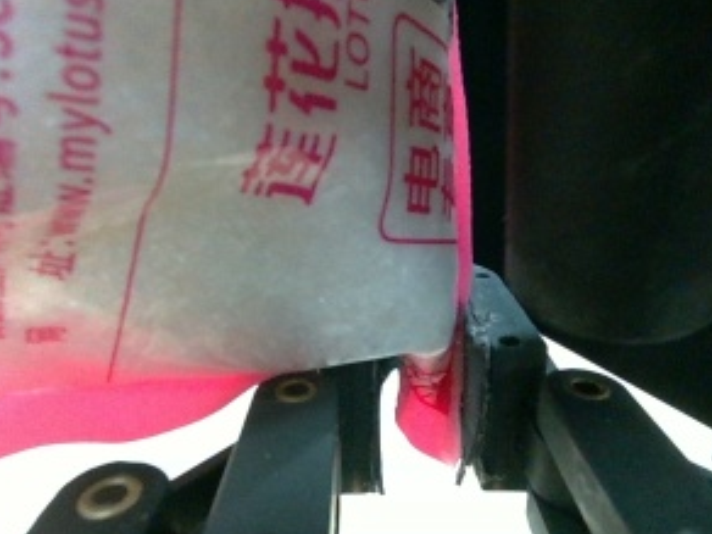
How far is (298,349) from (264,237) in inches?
0.68

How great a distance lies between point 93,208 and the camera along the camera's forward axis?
55 mm

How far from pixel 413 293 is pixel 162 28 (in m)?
0.04

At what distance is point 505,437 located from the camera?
7.9 centimetres

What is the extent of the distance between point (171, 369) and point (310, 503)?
2.7 cm

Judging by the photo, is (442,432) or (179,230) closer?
(179,230)

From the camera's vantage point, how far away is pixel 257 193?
6.0cm

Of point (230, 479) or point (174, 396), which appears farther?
point (174, 396)

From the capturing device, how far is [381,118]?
0.06 m

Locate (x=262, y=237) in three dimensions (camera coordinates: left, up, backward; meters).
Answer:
(0.011, 0.003, -0.062)

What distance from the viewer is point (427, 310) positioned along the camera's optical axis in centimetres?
7.4

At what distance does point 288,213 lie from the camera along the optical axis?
0.06m

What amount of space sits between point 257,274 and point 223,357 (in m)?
0.01

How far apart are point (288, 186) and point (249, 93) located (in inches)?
0.43

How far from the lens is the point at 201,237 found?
0.06m

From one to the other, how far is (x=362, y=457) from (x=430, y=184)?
43 millimetres

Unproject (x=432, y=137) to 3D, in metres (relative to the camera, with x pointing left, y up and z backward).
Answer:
(-0.010, 0.016, -0.067)

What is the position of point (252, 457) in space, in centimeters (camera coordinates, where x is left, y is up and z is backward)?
(1.2, -2.2, -6.0)

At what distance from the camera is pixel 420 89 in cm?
6.3

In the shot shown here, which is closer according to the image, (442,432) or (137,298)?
(137,298)

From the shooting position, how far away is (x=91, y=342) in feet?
0.20
